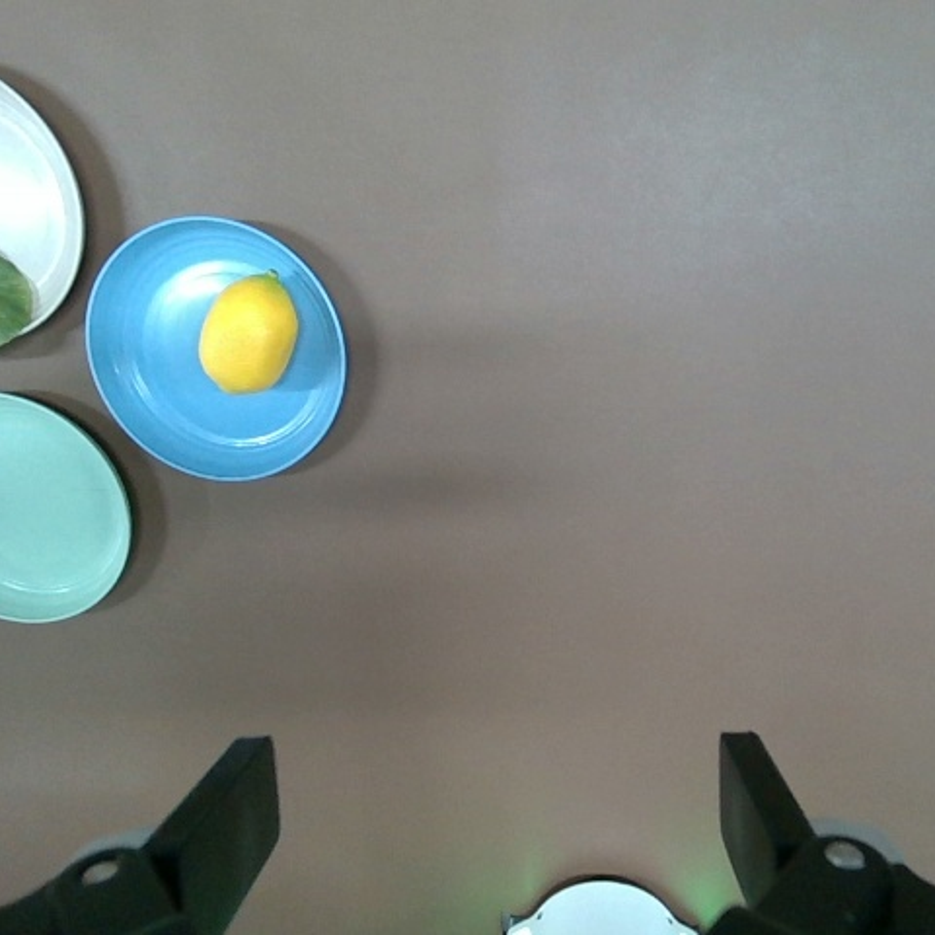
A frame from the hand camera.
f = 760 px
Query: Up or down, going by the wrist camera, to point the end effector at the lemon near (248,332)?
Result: up
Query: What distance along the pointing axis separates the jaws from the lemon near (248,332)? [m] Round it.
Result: 0.37
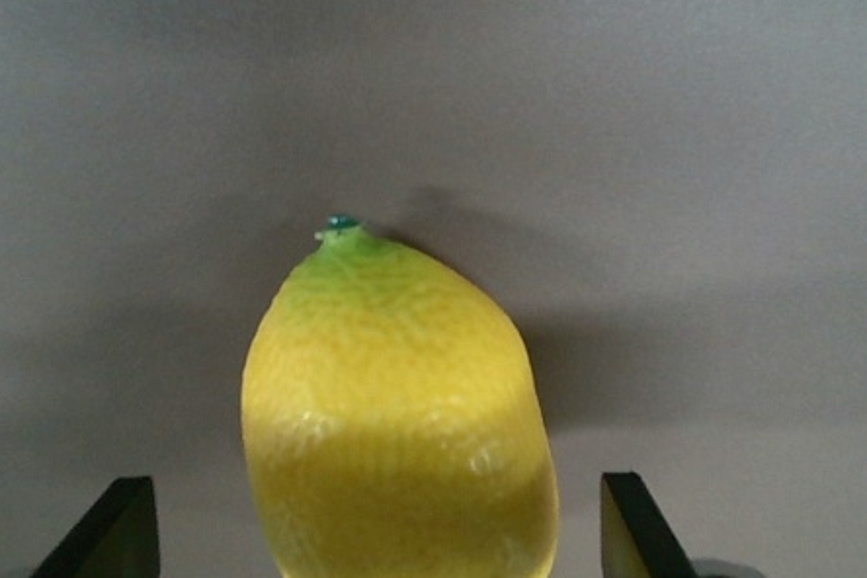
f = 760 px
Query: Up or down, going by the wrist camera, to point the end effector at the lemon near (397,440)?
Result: up
